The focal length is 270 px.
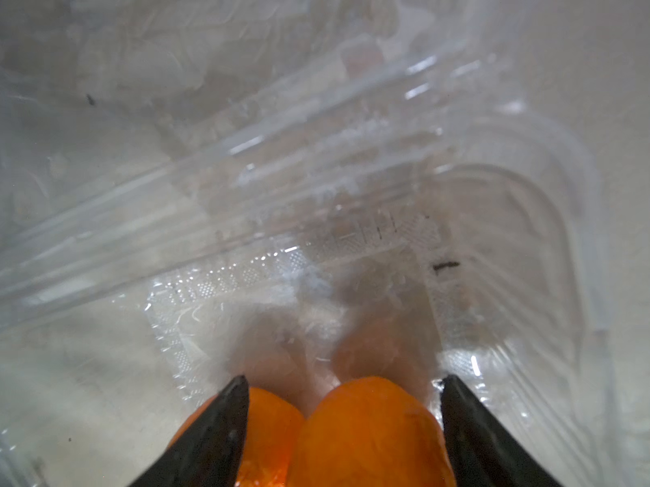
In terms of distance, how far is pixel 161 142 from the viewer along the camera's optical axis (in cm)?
11.9

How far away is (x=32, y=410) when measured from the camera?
18.0 centimetres

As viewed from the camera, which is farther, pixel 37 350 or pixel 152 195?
pixel 37 350

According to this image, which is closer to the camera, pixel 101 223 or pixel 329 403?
pixel 329 403

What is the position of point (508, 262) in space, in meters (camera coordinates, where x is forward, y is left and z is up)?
(0.095, -0.067, -0.006)

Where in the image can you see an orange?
(372,431)

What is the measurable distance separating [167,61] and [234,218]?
2.40 inches

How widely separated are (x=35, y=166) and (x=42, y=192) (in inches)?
0.44

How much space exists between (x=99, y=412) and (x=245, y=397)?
0.128m

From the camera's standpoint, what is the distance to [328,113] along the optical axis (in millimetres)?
100

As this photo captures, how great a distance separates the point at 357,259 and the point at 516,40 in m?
0.085

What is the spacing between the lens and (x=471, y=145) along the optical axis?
9.0 cm

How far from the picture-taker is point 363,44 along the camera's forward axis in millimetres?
92

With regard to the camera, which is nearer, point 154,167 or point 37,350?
point 154,167

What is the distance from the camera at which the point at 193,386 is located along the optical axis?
0.475 ft

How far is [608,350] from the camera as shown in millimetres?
92

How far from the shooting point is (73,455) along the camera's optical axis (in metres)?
0.180

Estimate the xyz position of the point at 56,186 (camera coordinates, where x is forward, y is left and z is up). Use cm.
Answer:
(13.8, 12.5, 2.5)
